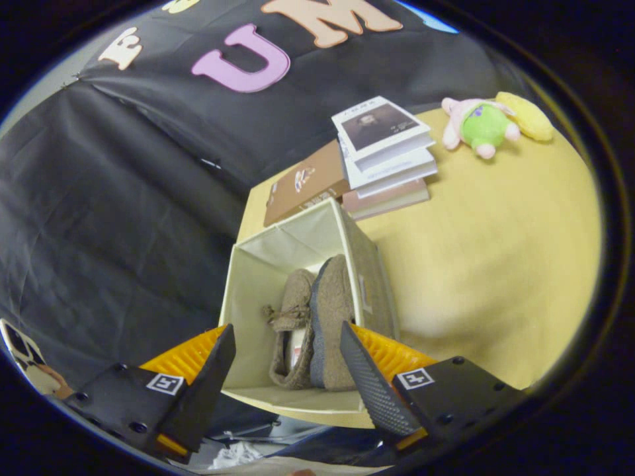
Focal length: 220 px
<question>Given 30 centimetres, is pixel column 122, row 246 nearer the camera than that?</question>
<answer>No</answer>
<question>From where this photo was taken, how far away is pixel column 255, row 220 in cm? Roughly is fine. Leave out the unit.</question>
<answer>74</answer>
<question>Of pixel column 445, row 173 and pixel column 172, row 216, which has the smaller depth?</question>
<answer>pixel column 445, row 173</answer>
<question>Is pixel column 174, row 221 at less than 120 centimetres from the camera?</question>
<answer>Yes</answer>
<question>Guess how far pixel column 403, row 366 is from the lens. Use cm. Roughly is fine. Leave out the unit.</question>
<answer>8</answer>
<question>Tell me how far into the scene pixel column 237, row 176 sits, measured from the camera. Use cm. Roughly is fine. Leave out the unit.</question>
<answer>97</answer>
